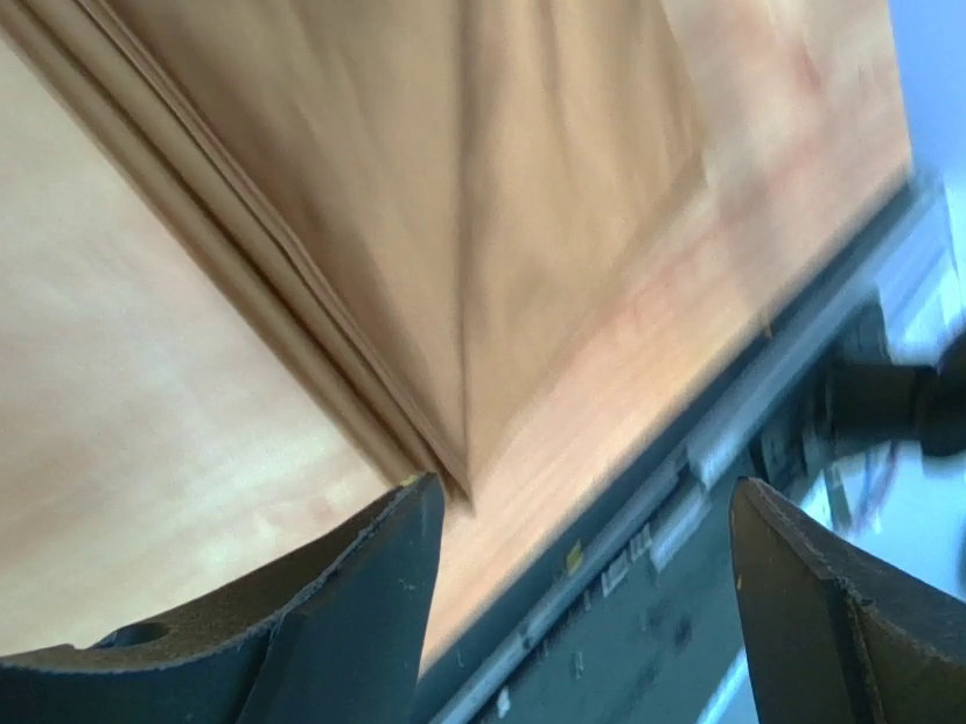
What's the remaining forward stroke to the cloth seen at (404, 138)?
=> About 0.156 m.
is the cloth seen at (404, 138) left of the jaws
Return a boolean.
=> True
